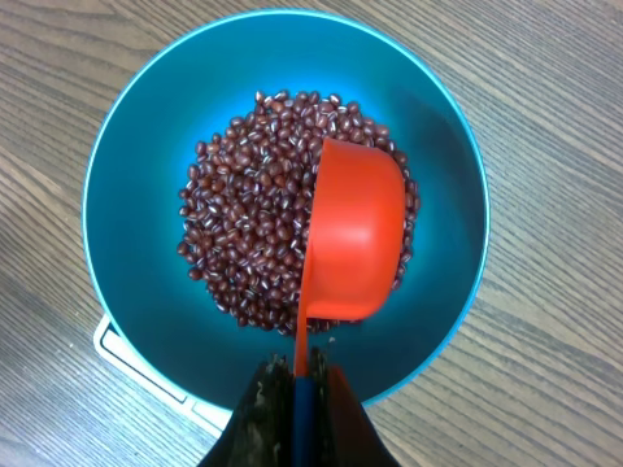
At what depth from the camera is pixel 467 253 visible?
171 millimetres

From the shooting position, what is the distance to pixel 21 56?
28.4 cm

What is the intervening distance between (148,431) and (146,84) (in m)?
0.229

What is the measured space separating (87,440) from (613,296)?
0.357 m

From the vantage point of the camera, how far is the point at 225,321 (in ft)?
0.731

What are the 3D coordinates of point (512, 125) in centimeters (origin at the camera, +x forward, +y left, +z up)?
(25.7, -12.4, 6.7)

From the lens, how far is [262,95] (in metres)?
0.217

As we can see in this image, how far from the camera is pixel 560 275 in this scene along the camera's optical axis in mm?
258

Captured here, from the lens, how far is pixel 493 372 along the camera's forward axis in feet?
0.865

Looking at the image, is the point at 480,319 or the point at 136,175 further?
the point at 480,319

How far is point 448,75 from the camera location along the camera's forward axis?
260 mm

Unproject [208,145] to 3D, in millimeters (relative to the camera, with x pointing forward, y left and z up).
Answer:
(226, 55, 47)

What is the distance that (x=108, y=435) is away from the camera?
0.288 metres

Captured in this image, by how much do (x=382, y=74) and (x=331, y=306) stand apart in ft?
0.355

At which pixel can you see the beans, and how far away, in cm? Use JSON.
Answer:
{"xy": [238, 247], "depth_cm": 22.1}

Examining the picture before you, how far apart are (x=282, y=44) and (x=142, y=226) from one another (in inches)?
4.28

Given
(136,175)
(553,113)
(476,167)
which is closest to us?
(476,167)

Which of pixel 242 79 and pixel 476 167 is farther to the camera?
pixel 242 79
